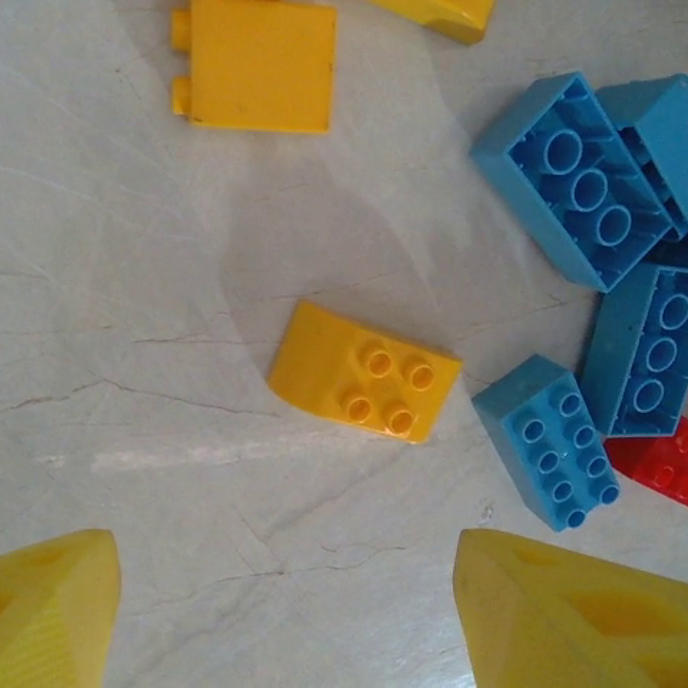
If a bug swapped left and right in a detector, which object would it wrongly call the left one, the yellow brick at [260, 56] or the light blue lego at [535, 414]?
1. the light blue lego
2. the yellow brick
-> 1
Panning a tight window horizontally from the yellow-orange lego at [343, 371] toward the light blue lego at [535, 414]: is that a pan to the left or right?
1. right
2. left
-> 1
